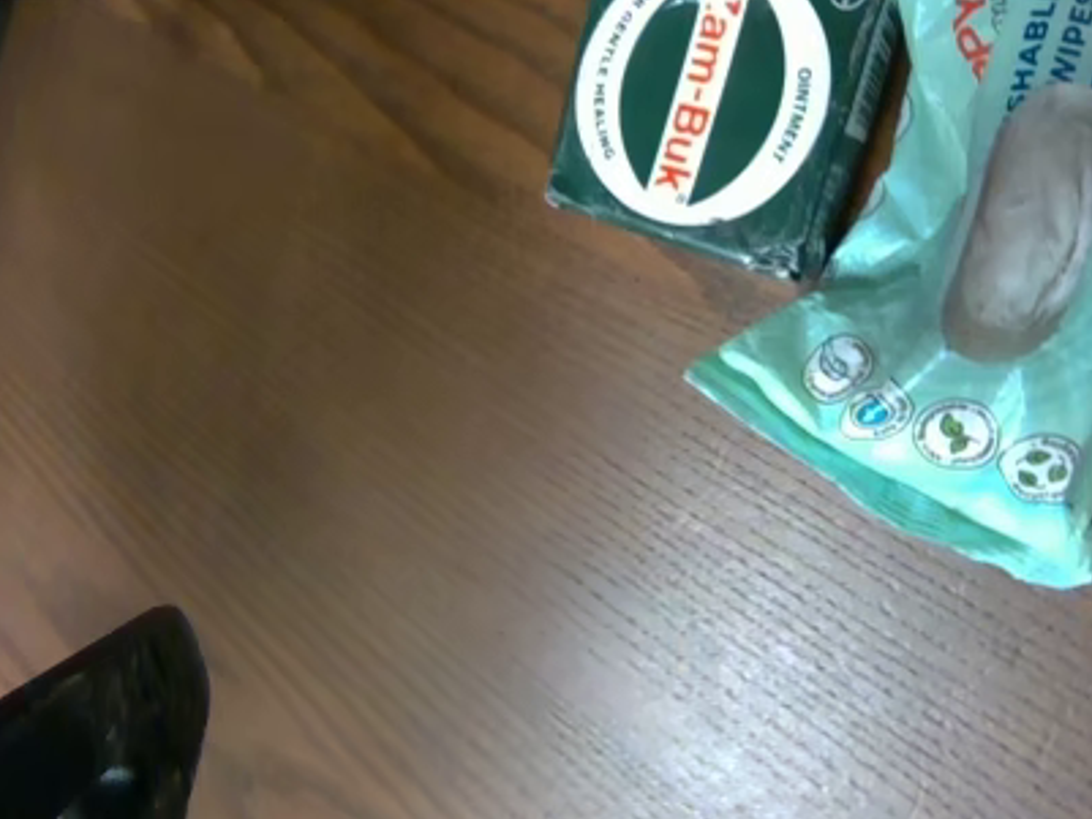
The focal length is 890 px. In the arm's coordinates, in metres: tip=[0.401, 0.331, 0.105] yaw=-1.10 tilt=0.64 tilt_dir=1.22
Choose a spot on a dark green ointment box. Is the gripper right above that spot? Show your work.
Dark green ointment box: pixel (717, 99)
Going straight down, the gripper lands at: (859, 507)
Error right in the image ≈ -0.023 m
Error up in the image ≈ 0.086 m
Image right, in the arm's axes = (cos(yaw), sin(yaw)) = (cos(-1.10), sin(-1.10)) = (0.454, -0.891)
Image up, in the arm's axes = (-sin(yaw), cos(yaw)) = (0.891, 0.454)
Move = error right × image right + error up × image up = -0.023 × (0.454, -0.891) + 0.086 × (0.891, 0.454) = (0.066, 0.060) m
Goal = tip + move = (0.401, 0.331) + (0.066, 0.060) = (0.467, 0.391) m
Distance to move = √(0.066² + 0.060²) = 0.089 m
Lined up (within 0.02 m)? 0.089 ≥ 0.02, so no
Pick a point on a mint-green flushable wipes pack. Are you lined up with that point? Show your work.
Mint-green flushable wipes pack: pixel (1044, 235)
Going straight down, the gripper lands at: (859, 507)
Error right in the image ≈ 0.039 m
Error up in the image ≈ 0.053 m
Image right, in the arm's axes = (cos(yaw), sin(yaw)) = (cos(-1.10), sin(-1.10)) = (0.454, -0.891)
Image up, in the arm's axes = (-sin(yaw), cos(yaw)) = (0.891, 0.454)
Move = error right × image right + error up × image up = 0.039 × (0.454, -0.891) + 0.053 × (0.891, 0.454) = (0.065, -0.011) m
Goal = tip + move = (0.401, 0.331) + (0.065, -0.011) = (0.466, 0.320) m
Distance to move = √(0.065² + (-0.011)²) = 0.066 m
Lined up (within 0.02 m)? 0.066 ≥ 0.02, so no
